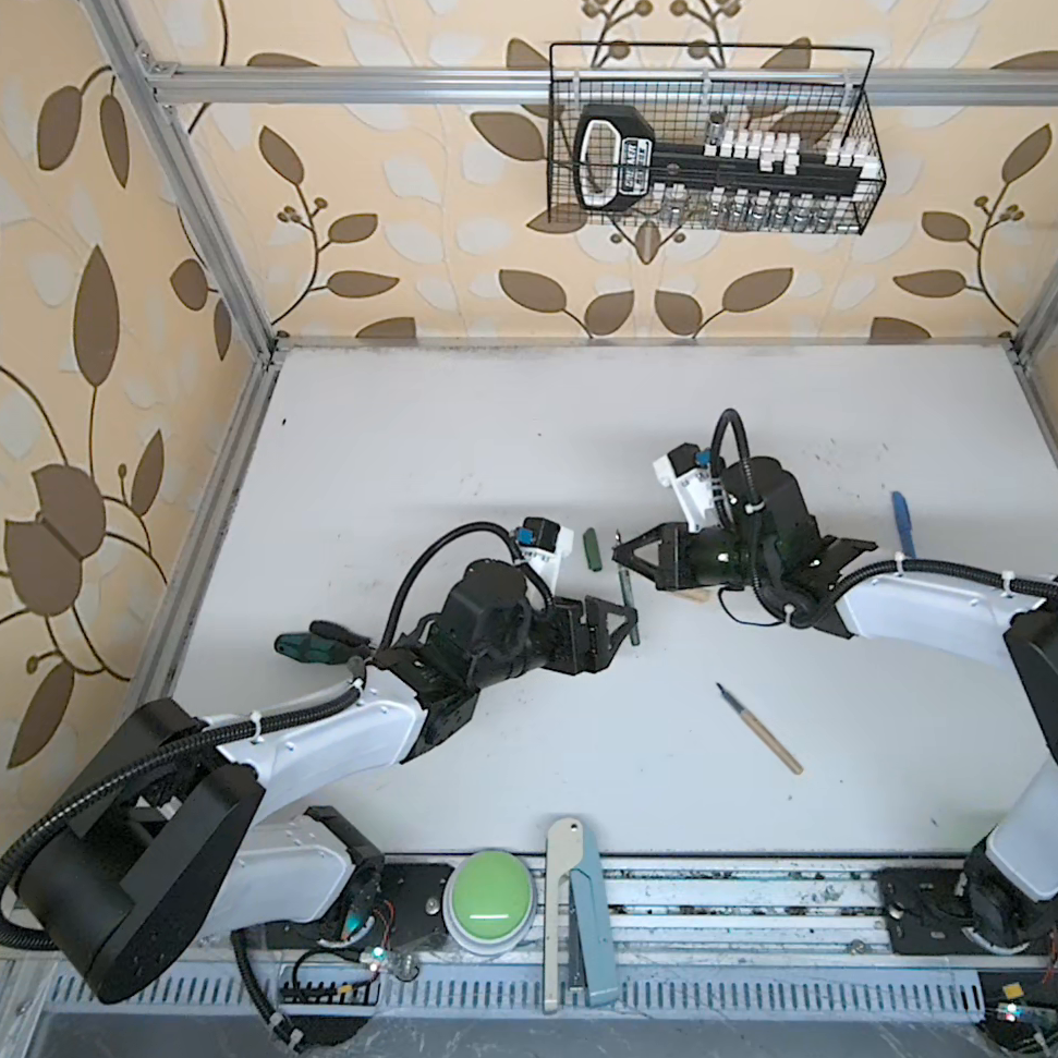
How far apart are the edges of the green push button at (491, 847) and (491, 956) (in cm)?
9.0
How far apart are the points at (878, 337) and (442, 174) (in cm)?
69.5
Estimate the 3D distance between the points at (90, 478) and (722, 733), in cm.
73.5
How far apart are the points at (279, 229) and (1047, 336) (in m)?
1.130
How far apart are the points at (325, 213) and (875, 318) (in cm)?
81.4
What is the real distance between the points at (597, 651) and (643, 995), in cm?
29.9
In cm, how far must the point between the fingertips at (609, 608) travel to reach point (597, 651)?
9.8
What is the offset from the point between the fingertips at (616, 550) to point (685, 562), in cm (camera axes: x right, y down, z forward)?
6.7, -0.2, -8.4
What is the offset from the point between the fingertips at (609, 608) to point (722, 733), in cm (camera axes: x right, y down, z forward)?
12.1, 13.6, 0.8
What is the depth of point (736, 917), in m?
0.754
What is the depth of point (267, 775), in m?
0.471
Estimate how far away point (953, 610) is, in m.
0.555
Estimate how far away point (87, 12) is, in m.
0.858
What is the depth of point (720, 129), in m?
0.809
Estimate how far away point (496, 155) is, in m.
1.018
